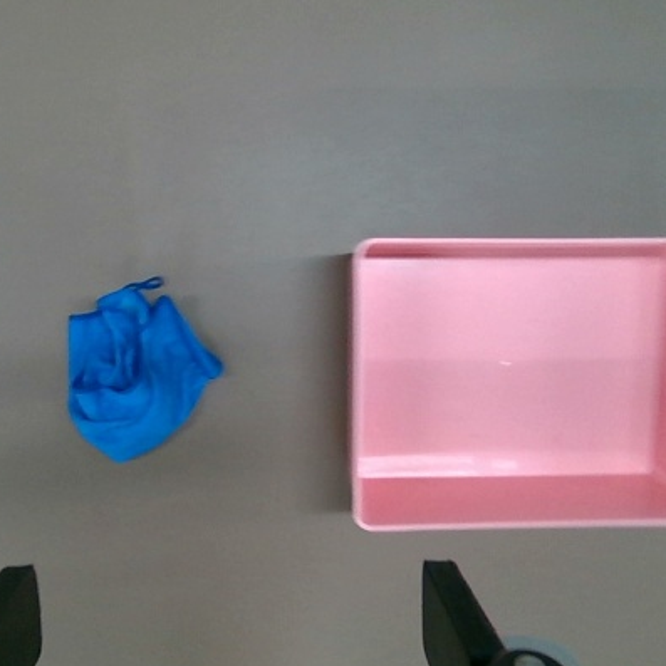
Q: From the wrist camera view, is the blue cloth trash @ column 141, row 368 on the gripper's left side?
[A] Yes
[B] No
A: A
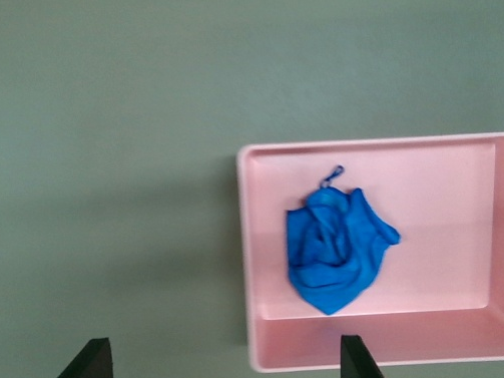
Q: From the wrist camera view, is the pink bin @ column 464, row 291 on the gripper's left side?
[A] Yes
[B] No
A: B
